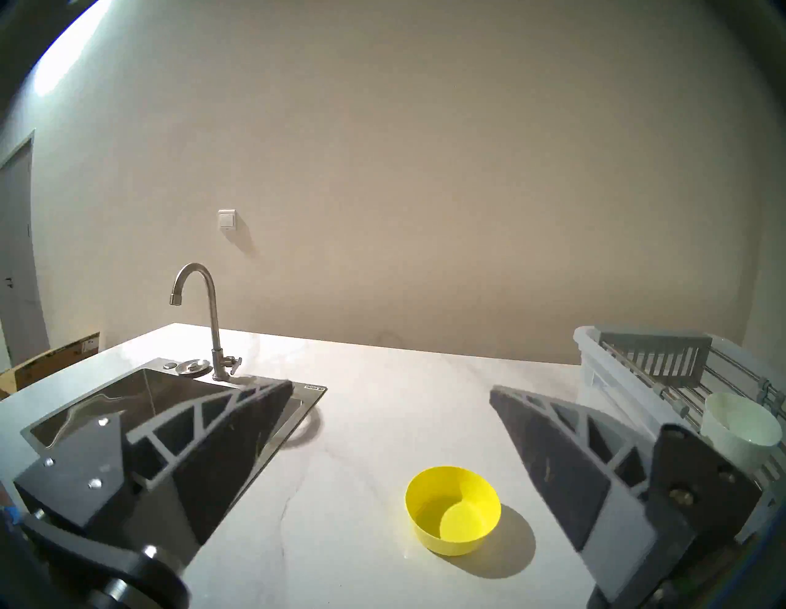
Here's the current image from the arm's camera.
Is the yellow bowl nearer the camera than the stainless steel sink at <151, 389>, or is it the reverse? That would be the yellow bowl.
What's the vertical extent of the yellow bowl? It's 0.045 metres tall.
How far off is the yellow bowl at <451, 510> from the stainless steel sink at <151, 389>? My estimate is 0.706 metres.
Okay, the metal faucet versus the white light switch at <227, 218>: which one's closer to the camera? Should be the metal faucet.
